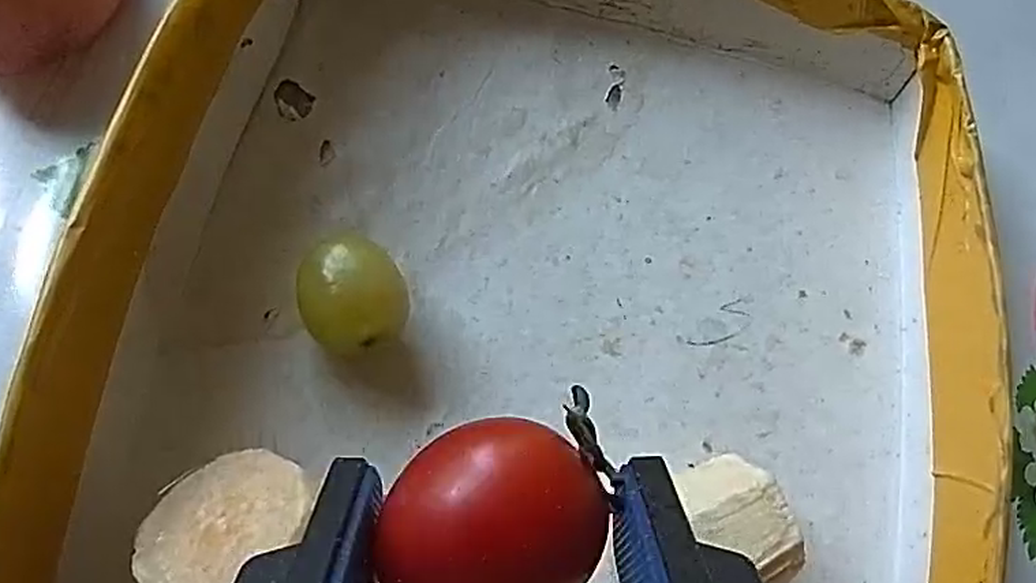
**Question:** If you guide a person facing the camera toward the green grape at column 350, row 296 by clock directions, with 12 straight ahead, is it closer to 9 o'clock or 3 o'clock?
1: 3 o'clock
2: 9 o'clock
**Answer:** 1

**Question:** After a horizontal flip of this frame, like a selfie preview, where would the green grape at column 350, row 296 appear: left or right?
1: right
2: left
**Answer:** 1

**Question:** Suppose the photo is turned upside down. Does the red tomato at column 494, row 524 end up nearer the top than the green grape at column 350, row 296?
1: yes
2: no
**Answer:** 1

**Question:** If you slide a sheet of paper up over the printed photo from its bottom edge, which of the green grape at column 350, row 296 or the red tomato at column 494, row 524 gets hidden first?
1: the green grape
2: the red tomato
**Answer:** 2

